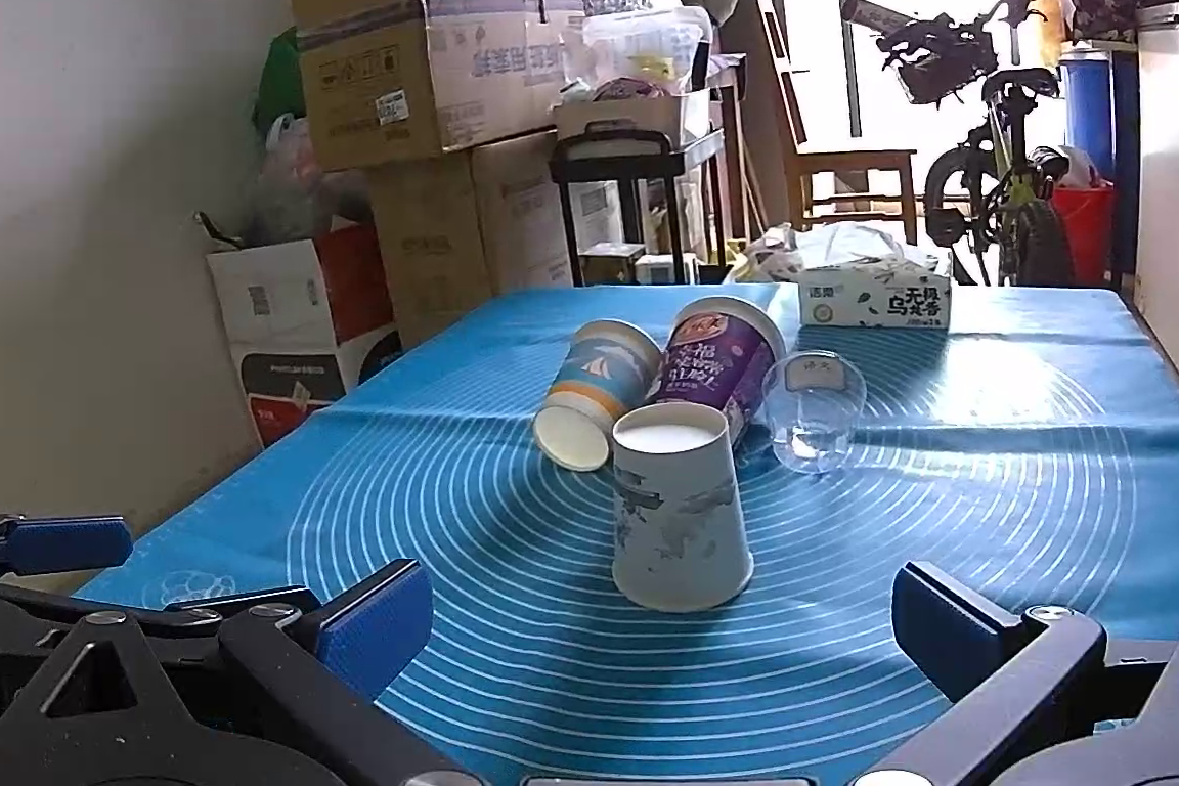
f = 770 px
is the white paper cup near x=678, y=517 thinner than 22 mm across No.
Which object has the greater depth, the tissue box near x=837, y=296 or the purple paper cup near x=724, y=346? The tissue box.
Does the tissue box near x=837, y=296 stretch wider than 100 mm? No.
the depth at the white paper cup near x=678, y=517? 322 mm.
What is the longest measurement of the white paper cup near x=678, y=517? 95 mm.
wondering how long the tissue box near x=837, y=296 is 128 mm.
